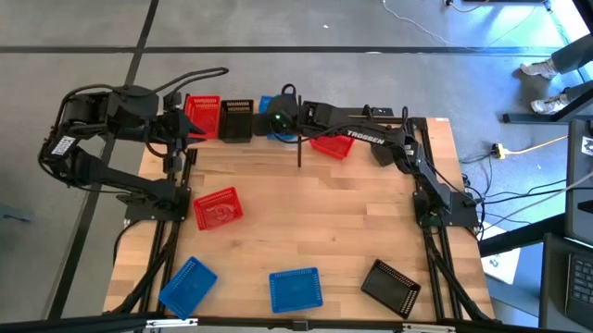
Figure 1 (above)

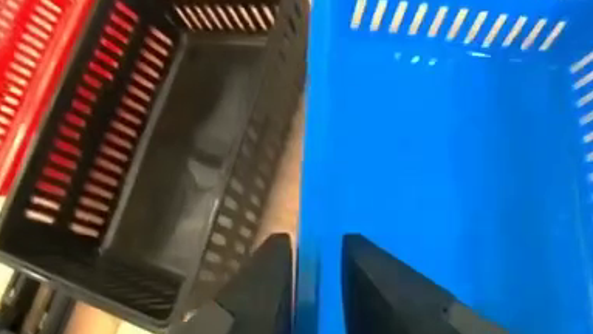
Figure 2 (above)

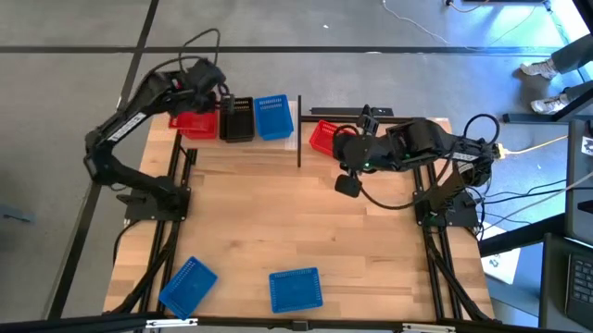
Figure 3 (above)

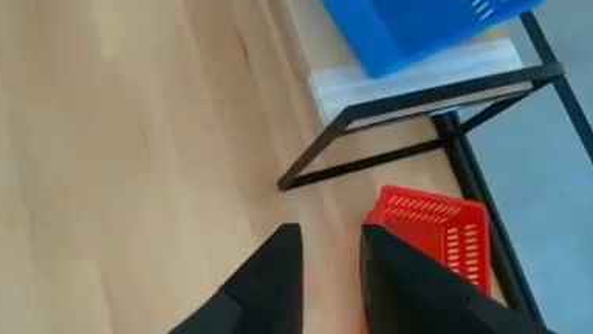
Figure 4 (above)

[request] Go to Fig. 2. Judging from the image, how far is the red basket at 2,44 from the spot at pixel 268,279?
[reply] 320 mm.
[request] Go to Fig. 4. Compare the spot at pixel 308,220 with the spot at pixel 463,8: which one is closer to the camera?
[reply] The spot at pixel 463,8.
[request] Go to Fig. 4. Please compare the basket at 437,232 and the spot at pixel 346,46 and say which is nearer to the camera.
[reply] The spot at pixel 346,46.
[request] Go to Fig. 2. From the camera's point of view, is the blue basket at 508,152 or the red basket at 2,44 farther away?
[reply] The red basket.
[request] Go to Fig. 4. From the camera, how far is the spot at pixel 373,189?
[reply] 540 mm.
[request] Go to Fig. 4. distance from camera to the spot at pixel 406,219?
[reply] 525 mm.
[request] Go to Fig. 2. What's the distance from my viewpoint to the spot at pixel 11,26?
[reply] 321 mm.
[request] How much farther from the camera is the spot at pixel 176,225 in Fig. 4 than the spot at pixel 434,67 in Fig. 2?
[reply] 244 mm.
